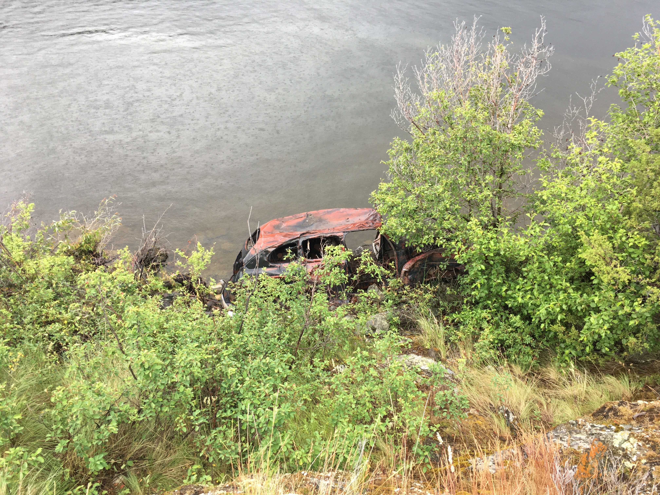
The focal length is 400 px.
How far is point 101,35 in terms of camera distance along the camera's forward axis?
67.2 ft

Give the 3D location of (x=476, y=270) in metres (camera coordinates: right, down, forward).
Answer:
(2.19, 0.34, 5.98)

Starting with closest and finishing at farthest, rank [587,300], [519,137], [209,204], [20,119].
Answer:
[587,300] < [519,137] < [209,204] < [20,119]

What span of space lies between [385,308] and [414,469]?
3.16m

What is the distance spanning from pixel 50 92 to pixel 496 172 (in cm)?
1655

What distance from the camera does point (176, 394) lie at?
3.38 m

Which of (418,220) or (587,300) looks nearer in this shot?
(587,300)

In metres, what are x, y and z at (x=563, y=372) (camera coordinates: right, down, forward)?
(3.11, 1.67, 5.34)

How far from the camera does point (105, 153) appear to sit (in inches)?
497

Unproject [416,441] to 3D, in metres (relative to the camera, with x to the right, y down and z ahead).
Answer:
(0.82, 1.86, 3.83)

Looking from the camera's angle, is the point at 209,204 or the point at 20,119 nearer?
the point at 209,204

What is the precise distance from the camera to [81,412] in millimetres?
3113

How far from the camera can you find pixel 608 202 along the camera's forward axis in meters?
5.30

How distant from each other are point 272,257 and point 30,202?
7671mm

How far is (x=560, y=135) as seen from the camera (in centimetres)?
789

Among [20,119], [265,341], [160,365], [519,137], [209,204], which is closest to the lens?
[160,365]

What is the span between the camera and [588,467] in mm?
3072

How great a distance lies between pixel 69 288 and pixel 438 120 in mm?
7102

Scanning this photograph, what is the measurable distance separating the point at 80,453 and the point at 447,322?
558cm

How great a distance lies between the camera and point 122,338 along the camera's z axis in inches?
173

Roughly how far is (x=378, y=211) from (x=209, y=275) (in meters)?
4.47

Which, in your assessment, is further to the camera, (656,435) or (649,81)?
(649,81)

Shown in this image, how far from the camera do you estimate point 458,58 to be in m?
8.50
